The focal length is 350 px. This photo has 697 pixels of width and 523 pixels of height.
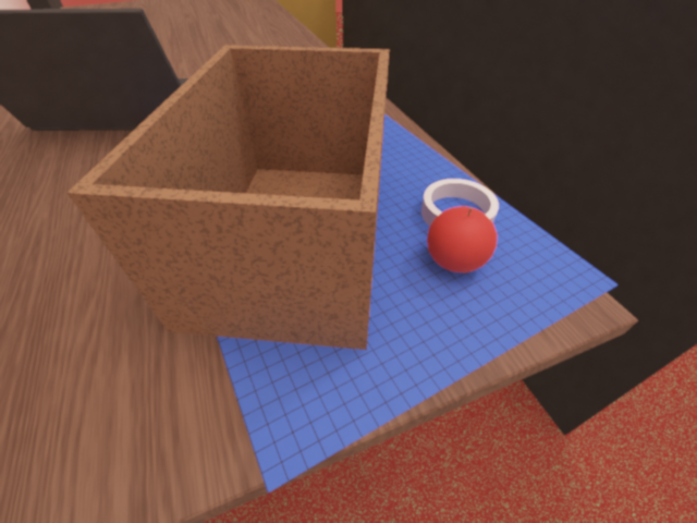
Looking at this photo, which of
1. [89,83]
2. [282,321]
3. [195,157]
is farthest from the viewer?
[89,83]

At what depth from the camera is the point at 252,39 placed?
3.279ft

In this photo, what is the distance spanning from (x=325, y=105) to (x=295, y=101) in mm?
39

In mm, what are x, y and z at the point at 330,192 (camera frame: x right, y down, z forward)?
(-26, -99, 503)

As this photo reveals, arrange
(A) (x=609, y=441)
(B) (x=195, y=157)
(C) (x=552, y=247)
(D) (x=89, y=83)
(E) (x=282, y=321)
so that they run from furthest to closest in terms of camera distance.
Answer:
(A) (x=609, y=441) > (D) (x=89, y=83) > (C) (x=552, y=247) > (B) (x=195, y=157) > (E) (x=282, y=321)

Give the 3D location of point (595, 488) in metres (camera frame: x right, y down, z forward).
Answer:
(0.662, 0.610, 0.943)

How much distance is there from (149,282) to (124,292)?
127 millimetres

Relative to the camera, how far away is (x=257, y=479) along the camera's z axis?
26.6 cm

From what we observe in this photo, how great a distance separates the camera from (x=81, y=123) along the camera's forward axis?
0.625m

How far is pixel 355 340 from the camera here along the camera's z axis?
1.070 ft

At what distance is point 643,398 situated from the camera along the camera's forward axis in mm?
1105

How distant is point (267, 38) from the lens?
1.005 meters

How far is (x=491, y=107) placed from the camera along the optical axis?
0.938 m

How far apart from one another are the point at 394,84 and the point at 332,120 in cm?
105.3

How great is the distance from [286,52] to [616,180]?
26.07 inches

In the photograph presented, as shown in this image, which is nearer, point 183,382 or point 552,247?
point 183,382

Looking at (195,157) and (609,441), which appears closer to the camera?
(195,157)

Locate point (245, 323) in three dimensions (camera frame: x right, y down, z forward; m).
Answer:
(-0.095, 0.057, 0.324)

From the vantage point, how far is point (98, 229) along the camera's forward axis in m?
0.250

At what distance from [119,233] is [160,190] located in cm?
5.4

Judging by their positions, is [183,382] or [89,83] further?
[89,83]

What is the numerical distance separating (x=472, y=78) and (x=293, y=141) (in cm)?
71.8

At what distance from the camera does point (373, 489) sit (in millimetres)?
945
